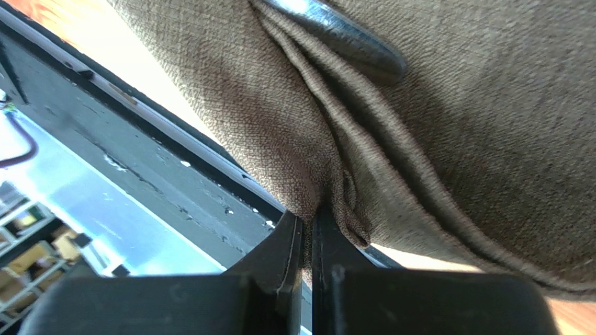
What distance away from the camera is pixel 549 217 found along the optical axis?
0.10 m

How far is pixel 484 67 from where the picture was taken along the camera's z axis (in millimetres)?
91

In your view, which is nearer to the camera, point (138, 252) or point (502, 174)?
point (502, 174)

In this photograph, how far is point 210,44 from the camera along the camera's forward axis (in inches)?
4.45

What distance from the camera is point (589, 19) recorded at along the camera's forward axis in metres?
0.07

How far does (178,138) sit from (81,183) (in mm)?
281

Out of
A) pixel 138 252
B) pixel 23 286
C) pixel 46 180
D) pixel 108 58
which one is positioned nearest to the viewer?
pixel 108 58

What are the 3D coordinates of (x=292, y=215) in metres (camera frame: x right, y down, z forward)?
(-0.002, 0.018, 0.123)

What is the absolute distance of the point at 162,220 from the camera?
1.071 feet

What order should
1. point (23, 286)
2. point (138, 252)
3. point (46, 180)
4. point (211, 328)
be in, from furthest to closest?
point (23, 286), point (46, 180), point (138, 252), point (211, 328)

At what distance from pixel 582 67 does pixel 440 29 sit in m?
0.04

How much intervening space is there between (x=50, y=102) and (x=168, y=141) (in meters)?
0.15

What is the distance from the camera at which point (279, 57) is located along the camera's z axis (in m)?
0.12

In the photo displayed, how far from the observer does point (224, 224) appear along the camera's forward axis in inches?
9.95

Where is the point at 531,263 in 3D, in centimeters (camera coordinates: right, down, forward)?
(7.6, 3.1, 10.7)

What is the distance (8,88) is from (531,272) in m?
0.43

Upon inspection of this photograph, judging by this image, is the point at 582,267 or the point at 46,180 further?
the point at 46,180

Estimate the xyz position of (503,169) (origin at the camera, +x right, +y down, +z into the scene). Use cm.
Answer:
(6.5, 0.0, 10.4)

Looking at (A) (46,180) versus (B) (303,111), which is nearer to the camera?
(B) (303,111)

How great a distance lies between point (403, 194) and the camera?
0.12 metres

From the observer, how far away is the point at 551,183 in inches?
3.85

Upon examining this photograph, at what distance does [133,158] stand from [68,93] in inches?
2.91

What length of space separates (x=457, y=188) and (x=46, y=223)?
4.81 metres
